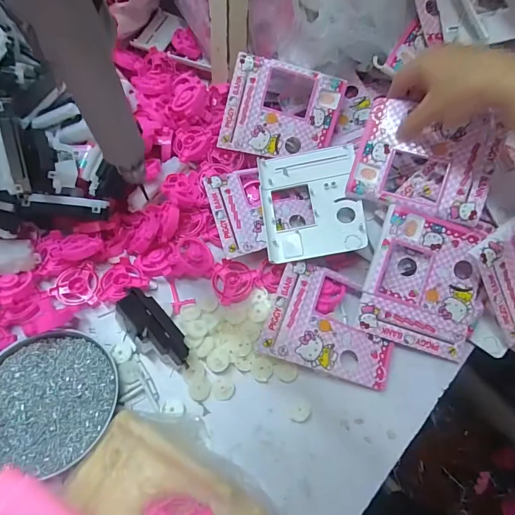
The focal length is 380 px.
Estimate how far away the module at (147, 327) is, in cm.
39.8
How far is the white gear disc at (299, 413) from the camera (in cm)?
38.4
